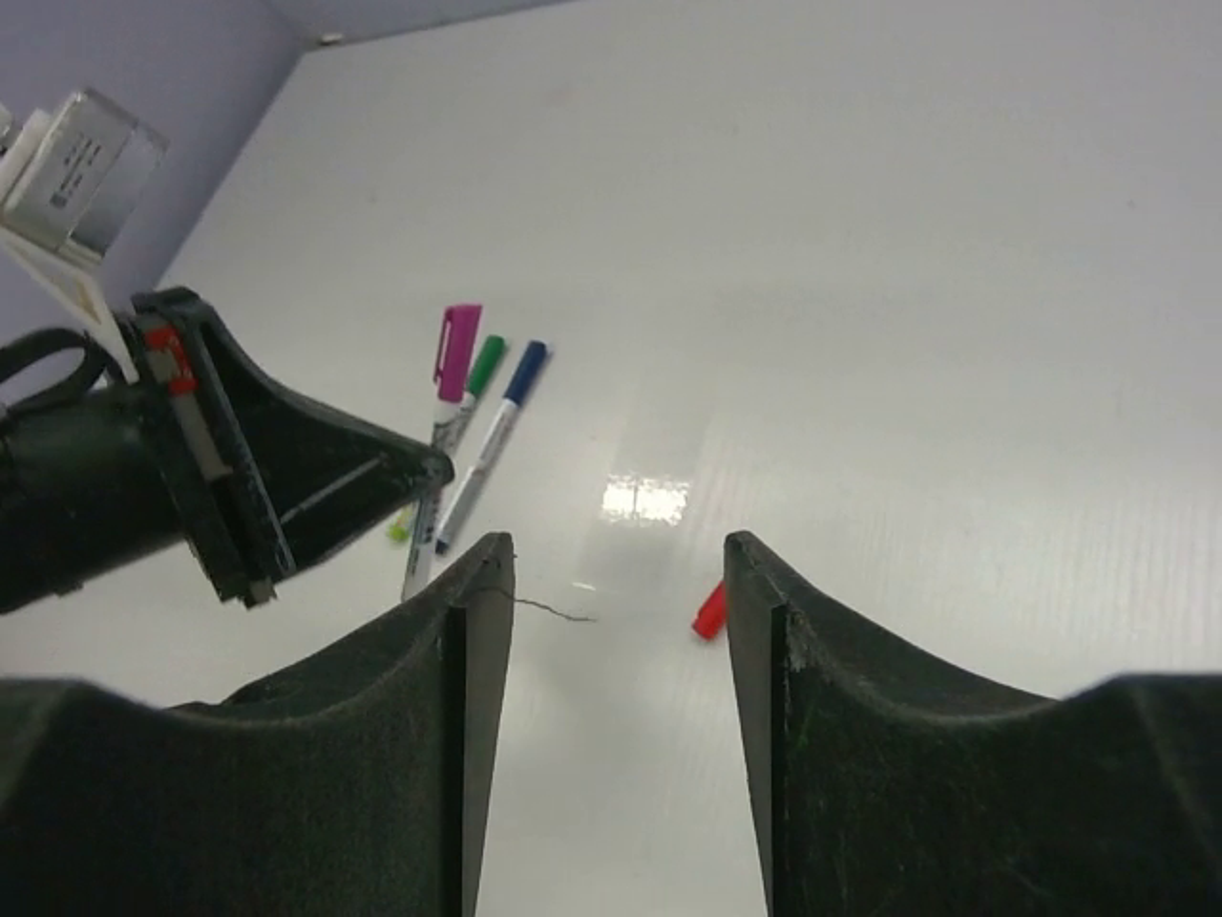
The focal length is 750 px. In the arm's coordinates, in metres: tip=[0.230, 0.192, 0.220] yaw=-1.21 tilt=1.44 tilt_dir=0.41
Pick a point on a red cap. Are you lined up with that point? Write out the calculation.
Red cap: pixel (711, 619)
Where the gripper would land if it went straight down: (816, 737)
Offset right in the picture ≈ -0.039 m
Offset up in the picture ≈ 0.053 m
Picture right, in the arm's axes = (cos(yaw), sin(yaw)) = (cos(-1.21), sin(-1.21)) = (0.353, -0.936)
Picture up, in the arm's axes = (-sin(yaw), cos(yaw)) = (0.936, 0.353)
Move = offset right * picture right + offset up * picture up = -0.039 * (0.353, -0.936) + 0.053 * (0.936, 0.353) = (0.036, 0.055) m
Goal = tip + move = (0.230, 0.192) + (0.036, 0.055) = (0.266, 0.247) m
Distance to move = sqrt(0.036^2 + 0.055^2) = 0.066 m
Lined up (within 0.02 m)? 0.066 >= 0.02, so no
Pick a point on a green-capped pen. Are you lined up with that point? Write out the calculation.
Green-capped pen: pixel (493, 348)
Where the gripper would land if it went straight down: (816, 737)
Offset right in the picture ≈ -0.167 m
Offset up in the picture ≈ 0.246 m
Picture right, in the arm's axes = (cos(yaw), sin(yaw)) = (cos(-1.21), sin(-1.21)) = (0.353, -0.936)
Picture up, in the arm's axes = (-sin(yaw), cos(yaw)) = (0.936, 0.353)
Move = offset right * picture right + offset up * picture up = -0.167 * (0.353, -0.936) + 0.246 * (0.936, 0.353) = (0.171, 0.243) m
Goal = tip + move = (0.230, 0.192) + (0.171, 0.243) = (0.401, 0.435) m
Distance to move = sqrt(0.171^2 + 0.243^2) = 0.297 m
Lined up (within 0.02 m)? 0.297 >= 0.02, so no
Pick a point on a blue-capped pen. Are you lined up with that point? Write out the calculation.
Blue-capped pen: pixel (531, 362)
Where the gripper would land if it went straight down: (816, 737)
Offset right in the picture ≈ -0.139 m
Offset up in the picture ≈ 0.228 m
Picture right, in the arm's axes = (cos(yaw), sin(yaw)) = (cos(-1.21), sin(-1.21)) = (0.353, -0.936)
Picture up, in the arm's axes = (-sin(yaw), cos(yaw)) = (0.936, 0.353)
Move = offset right * picture right + offset up * picture up = -0.139 * (0.353, -0.936) + 0.228 * (0.936, 0.353) = (0.164, 0.211) m
Goal = tip + move = (0.230, 0.192) + (0.164, 0.211) = (0.394, 0.403) m
Distance to move = sqrt(0.164^2 + 0.211^2) = 0.267 m
Lined up (within 0.02 m)? 0.267 >= 0.02, so no
